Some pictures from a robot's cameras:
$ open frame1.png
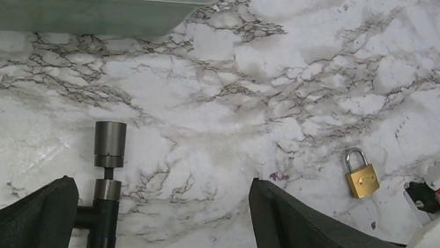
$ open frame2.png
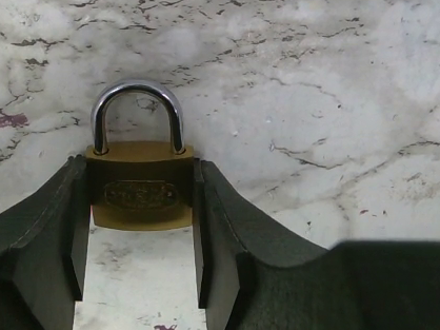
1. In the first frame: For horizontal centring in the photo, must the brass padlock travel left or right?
left
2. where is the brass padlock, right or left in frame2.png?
left
